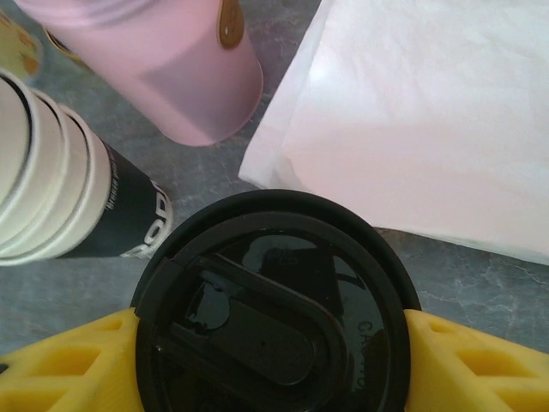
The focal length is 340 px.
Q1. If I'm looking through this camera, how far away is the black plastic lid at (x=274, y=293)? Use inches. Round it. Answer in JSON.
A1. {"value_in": 3}

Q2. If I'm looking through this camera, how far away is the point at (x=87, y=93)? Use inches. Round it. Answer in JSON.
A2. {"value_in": 13}

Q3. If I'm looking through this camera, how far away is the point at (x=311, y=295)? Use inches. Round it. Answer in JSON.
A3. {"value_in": 3}

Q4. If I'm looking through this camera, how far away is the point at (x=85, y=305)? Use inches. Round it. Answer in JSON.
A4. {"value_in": 11}

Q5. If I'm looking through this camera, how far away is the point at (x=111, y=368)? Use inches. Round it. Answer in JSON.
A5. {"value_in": 3}

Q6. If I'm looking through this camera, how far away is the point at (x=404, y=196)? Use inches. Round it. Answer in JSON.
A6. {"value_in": 7}

